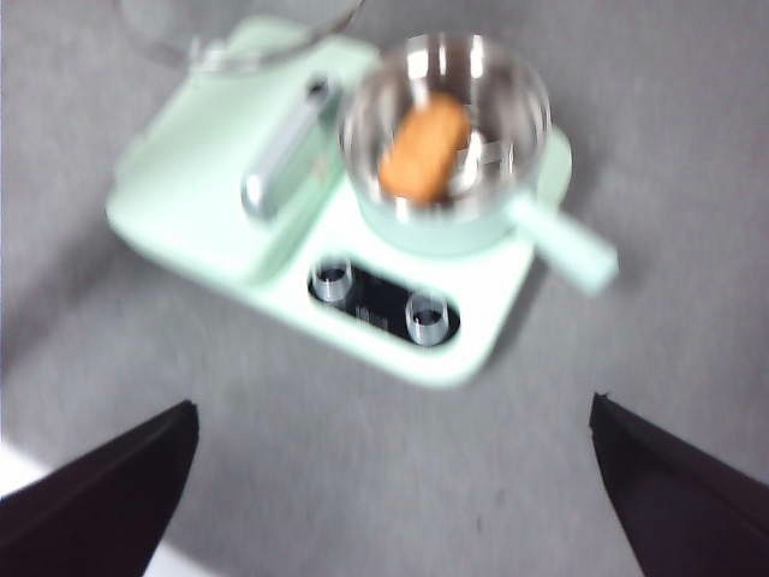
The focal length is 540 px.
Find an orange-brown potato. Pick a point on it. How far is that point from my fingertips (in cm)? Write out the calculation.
Where the fingertips would meet: at (398, 417), depth ~ 12.3 cm
Orange-brown potato: at (415, 168), depth ~ 38.8 cm
Forward = object depth - fingertip depth = 38.8 - 12.3 = 26.5 cm
Right of the fingertips ~ 1.4 cm
Down from the fingertips ~ -11.4 cm
Straight-line distance = sqrt(forward**2 + right**2 + down**2) = sqrt(26.5**2 + 1.4**2 + (-11.4)**2) = 28.9 cm
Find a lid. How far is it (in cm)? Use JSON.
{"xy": [180, 33], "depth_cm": 65.9}
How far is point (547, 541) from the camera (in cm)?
41.0
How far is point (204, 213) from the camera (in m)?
0.450
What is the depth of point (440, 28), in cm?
61.7
